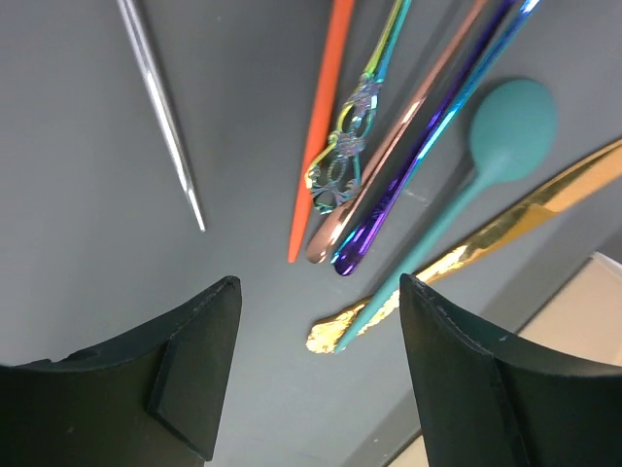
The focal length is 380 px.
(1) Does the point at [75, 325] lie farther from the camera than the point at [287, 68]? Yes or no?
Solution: yes
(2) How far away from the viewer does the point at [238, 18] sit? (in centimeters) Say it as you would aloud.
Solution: sixteen centimetres
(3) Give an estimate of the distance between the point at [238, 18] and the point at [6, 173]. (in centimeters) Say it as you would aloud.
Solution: fourteen centimetres
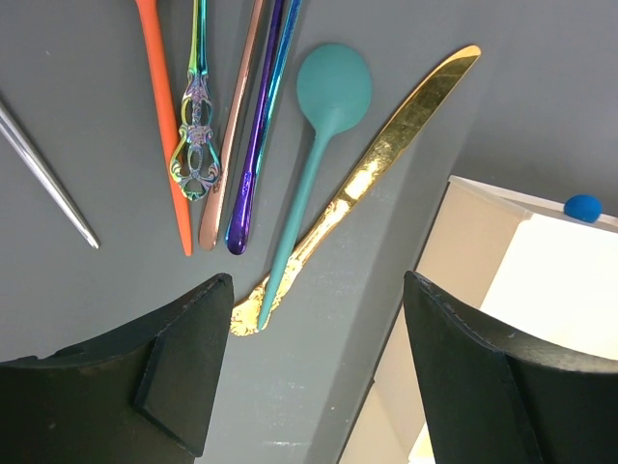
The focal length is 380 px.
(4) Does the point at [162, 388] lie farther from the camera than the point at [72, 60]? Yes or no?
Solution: no
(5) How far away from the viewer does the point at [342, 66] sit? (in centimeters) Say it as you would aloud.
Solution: twenty centimetres
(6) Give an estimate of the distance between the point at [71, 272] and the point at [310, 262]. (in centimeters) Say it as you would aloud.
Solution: fourteen centimetres
